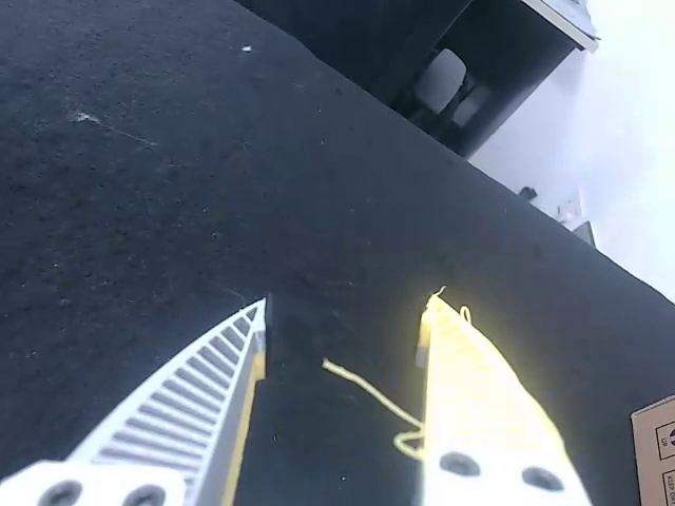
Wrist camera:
Figure out whether point (393, 238) or point (644, 356) is nearer the camera.
Answer:
point (393, 238)
For point (483, 371) and point (357, 300), whose distance to the camera is larger?
Answer:
point (357, 300)
Which is further off, point (586, 274) or point (468, 119)?
Answer:
point (468, 119)
Estimate the camera's range to point (55, 382). No need to be exact.
Answer:
17 centimetres
How far off is point (586, 274) from point (483, 371)? No need to be exact.
Answer:
36 centimetres
